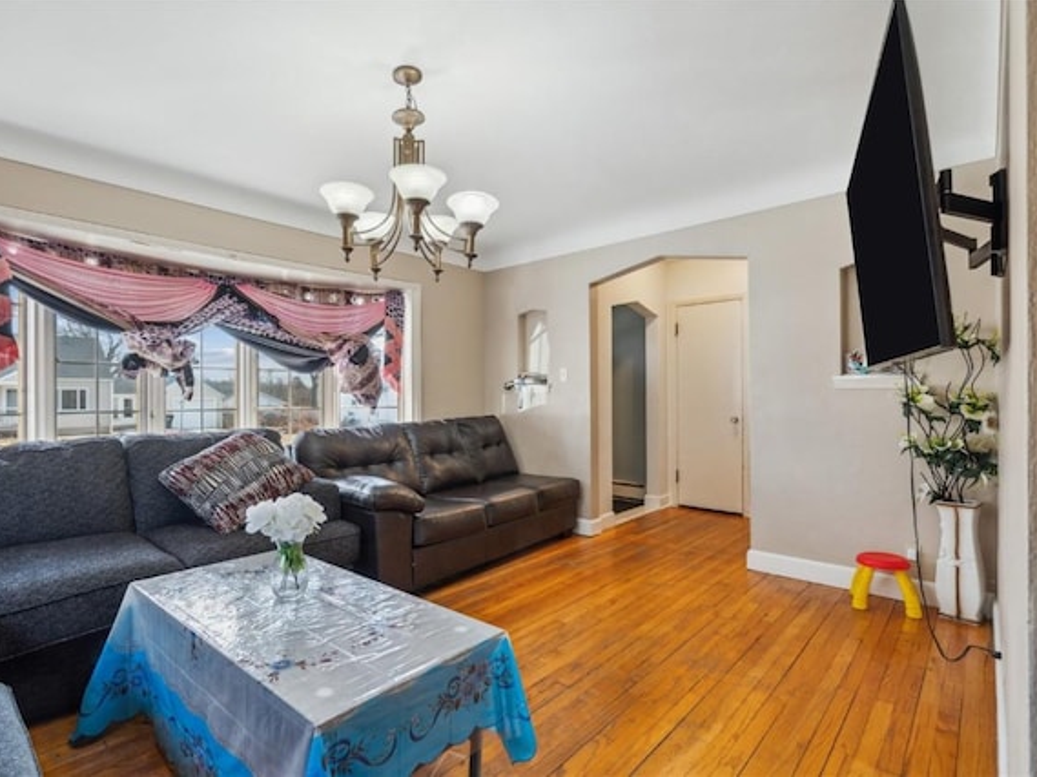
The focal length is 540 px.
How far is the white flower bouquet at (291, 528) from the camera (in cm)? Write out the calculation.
Endpoints: (247, 508), (303, 569)
Actual size: about 26.9 cm
Apparent size = sqrt((303 - 247)^2 + (569 - 508)^2) = 83 px
Depth = focal length * actual size / apparent size = 540 * 26.9 / 83 = 175.0 cm
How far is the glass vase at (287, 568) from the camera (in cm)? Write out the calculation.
Endpoints: (289, 542), (289, 600)
Actual size: about 19.3 cm
Apparent size = 600 - 542 = 58 px
Depth = focal length * actual size / apparent size = 540 * 19.3 / 58 = 179.7 cm
